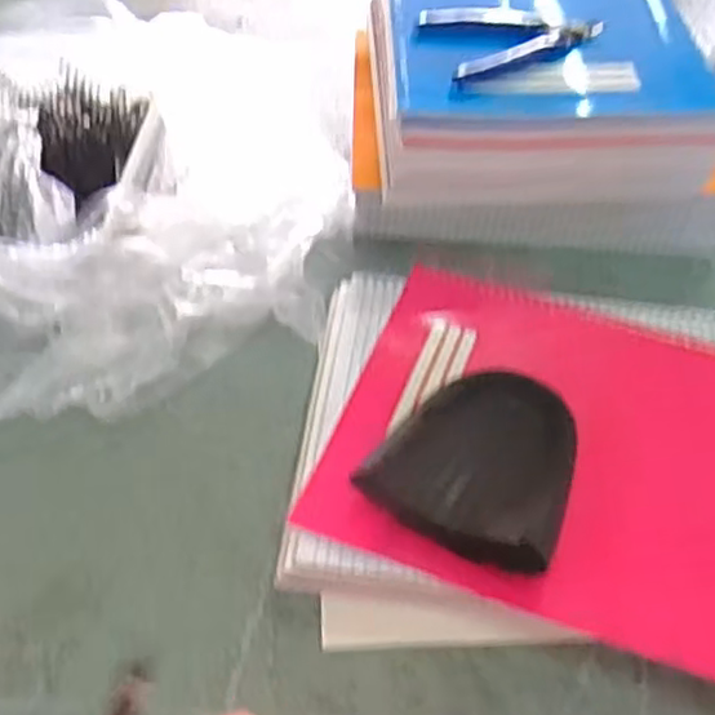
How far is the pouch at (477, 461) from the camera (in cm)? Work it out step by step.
Opposite edges: (358, 466), (547, 569)
Actual size ~ 10.7 cm
Apparent size = sqrt((547 - 358)**2 + (569 - 466)**2) = 215 px
Focal length ~ 850 px
Depth = focal length * actual size / apparent size = 850 * 10.7 / 215 = 42.3 cm
